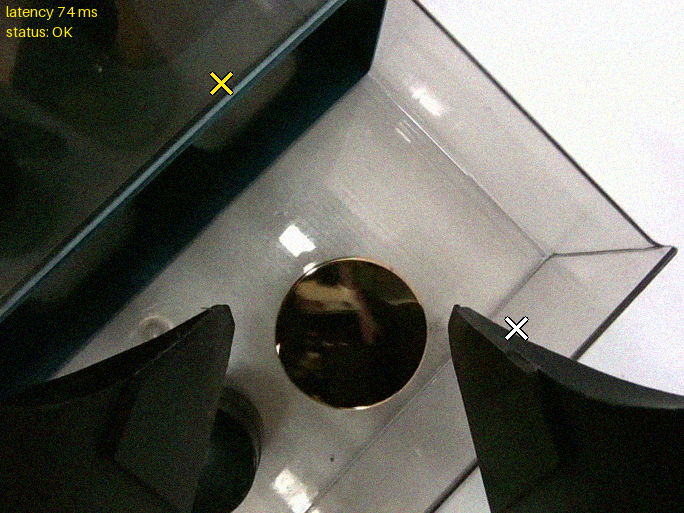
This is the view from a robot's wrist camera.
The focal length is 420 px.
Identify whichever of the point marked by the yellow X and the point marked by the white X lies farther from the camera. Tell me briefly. The point marked by the white X is deeper.
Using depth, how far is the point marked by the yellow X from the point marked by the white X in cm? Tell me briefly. Roughly 17.1 centimetres.
